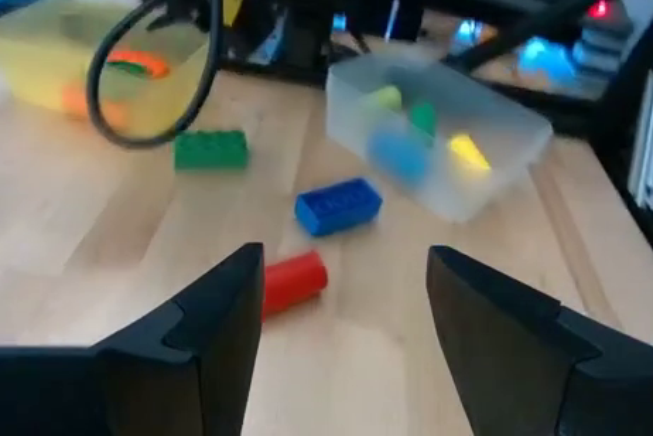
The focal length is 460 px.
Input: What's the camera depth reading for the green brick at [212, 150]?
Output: 15.6 in
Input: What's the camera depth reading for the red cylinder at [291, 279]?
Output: 11.6 in
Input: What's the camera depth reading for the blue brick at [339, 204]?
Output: 14.2 in
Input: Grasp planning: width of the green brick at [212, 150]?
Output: 1.4 in
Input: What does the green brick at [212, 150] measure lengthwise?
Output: 2.6 in
